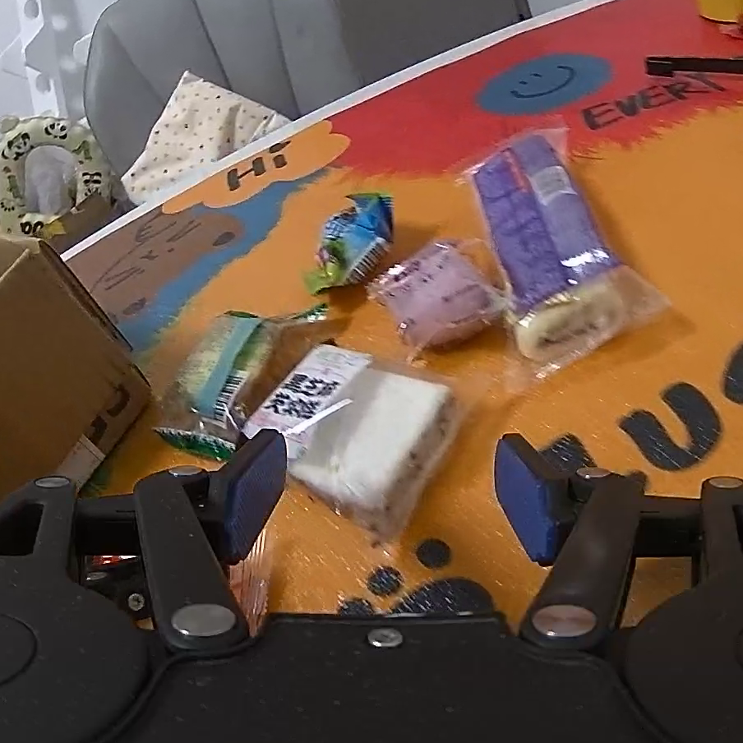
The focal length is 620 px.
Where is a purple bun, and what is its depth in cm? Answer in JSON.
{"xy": [439, 293], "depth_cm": 23.1}
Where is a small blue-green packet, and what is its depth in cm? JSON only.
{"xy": [357, 240], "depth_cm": 28.8}
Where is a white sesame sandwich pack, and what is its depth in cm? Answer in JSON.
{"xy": [377, 437], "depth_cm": 19.5}
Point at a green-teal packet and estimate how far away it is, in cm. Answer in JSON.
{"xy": [221, 371], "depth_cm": 25.1}
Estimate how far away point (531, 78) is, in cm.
40.3
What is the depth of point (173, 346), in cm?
32.2
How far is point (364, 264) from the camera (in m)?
0.29
